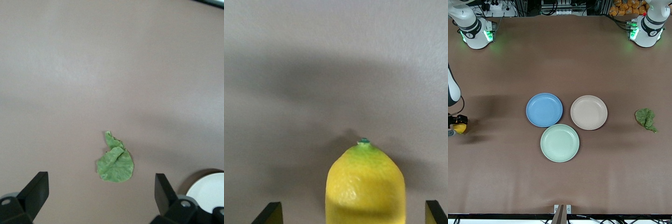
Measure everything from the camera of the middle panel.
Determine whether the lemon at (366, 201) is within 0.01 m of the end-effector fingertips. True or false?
false

